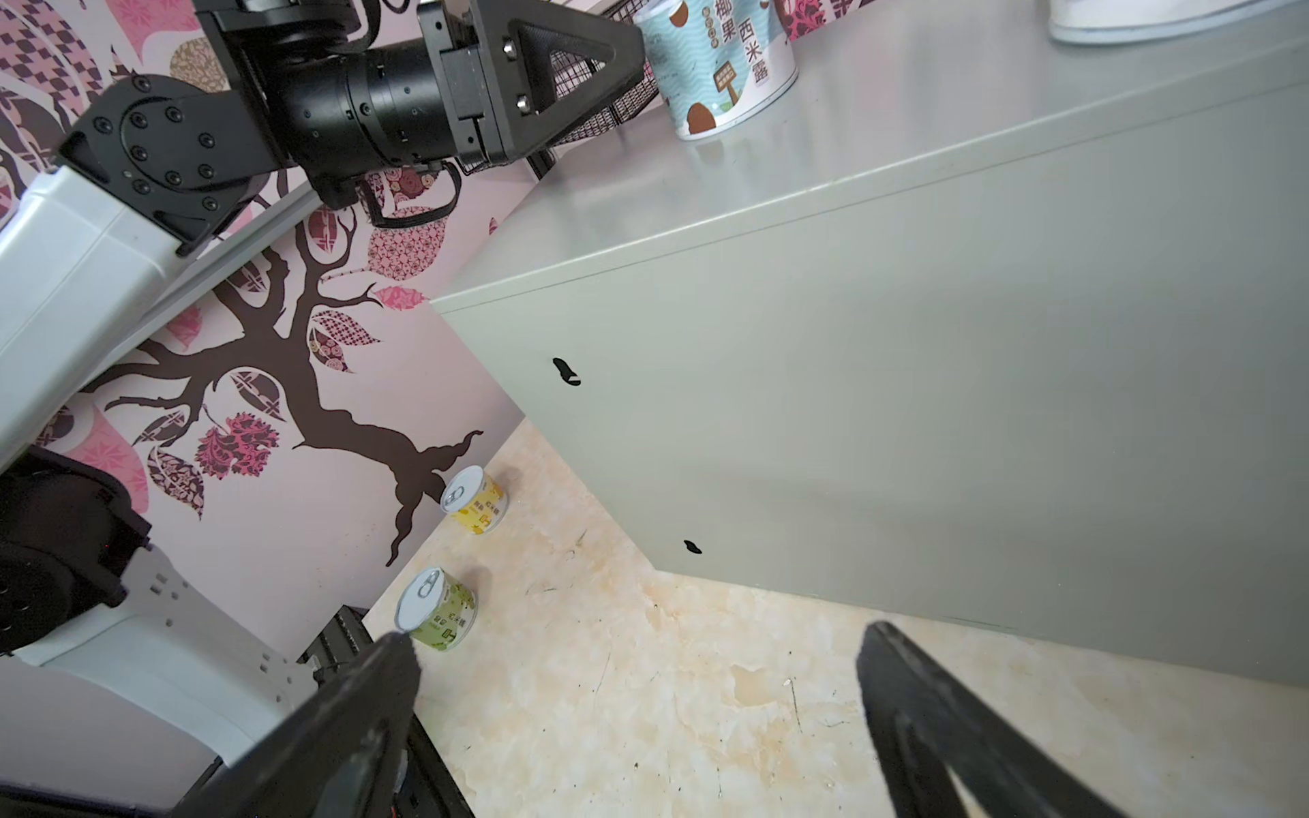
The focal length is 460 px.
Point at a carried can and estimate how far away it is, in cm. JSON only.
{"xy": [438, 606], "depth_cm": 54.3}
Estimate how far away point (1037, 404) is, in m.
0.192
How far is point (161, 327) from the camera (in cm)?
55.0
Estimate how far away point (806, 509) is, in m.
0.309
